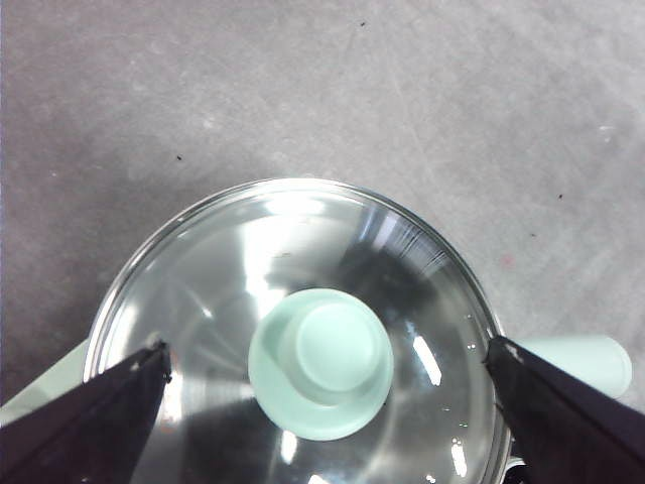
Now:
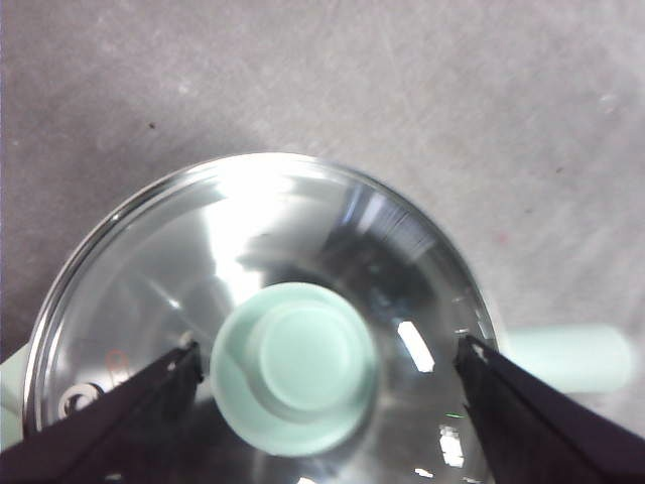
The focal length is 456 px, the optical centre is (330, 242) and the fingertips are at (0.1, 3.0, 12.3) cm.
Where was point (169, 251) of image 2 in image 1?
[207, 265]
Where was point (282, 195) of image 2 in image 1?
[304, 216]
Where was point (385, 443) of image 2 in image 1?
[403, 432]
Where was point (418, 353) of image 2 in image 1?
[427, 360]
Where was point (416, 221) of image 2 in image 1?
[430, 239]
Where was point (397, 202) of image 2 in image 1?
[411, 220]
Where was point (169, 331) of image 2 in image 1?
[198, 338]
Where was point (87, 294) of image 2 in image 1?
[136, 301]
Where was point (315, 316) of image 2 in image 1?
[342, 312]
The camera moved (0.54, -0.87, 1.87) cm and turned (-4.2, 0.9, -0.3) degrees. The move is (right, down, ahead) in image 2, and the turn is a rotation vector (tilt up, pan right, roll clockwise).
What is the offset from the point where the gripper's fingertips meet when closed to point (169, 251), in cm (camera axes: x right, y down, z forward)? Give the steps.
Same point in image 1: (207, 265)
Lens distortion: small
Corrected for the turn = (207, 265) rotated by (4.2, -0.9, 0.3) degrees = (199, 231)
Disparity in x = 199 - 169 = 30 px
Pixels from centre = 199 - 330 = -131 px
Depth = (focal length · move right - pixels from centre · move ahead) / disparity = (456 · 0.54 - (-131) · 1.87) / 30 = (246.24 - (-244.97)) / 30 = 491.21 / 30 = 16.4 cm
Right of the camera = (x - centre x) · depth / focal length = (169 - 330) · 16.4 / 456 = -5.8 cm
Down from the camera = (y - centre y) · depth / focal length = (251 - 242) · 16.4 / 456 = 0.3 cm
From the fingertips = (right, down, depth) - fingertips = (-5.8, 0.3, 16.4) - (0.1, 3.0, 12.3) = (-5.9, -2.7, 4.1) cm
Between the fingers? no
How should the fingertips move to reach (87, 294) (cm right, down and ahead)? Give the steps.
Same point in image 1: (136, 301)
Lens distortion: small
Corrected for the turn = (136, 301) rotated by (4.2, -0.9, 0.3) degrees = (129, 267)
Disparity in x = 129 - 87 = 42 px
Pixels from centre = 129 - 330 = -201 px
Depth = (focal length · move right - pixels from centre · move ahead) / disparity = (456 · 0.54 - (-201) · 1.87) / 42 = (246.24 - (-375.87)) / 42 = 622.11 / 42 = 14.8 cm
Right of the camera = (x - centre x) · depth / focal length = (87 - 330) · 14.8 / 456 = -7.9 cm
Down from the camera = (y - centre y) · depth / focal length = (294 - 242) · 14.8 / 456 = 1.7 cm
From the fingertips = (right, down, depth) - fingertips = (-7.9, 1.7, 14.8) - (0.1, 3.0, 12.3) = (-8.0, -1.3, 2.5) cm
Between the fingers? no
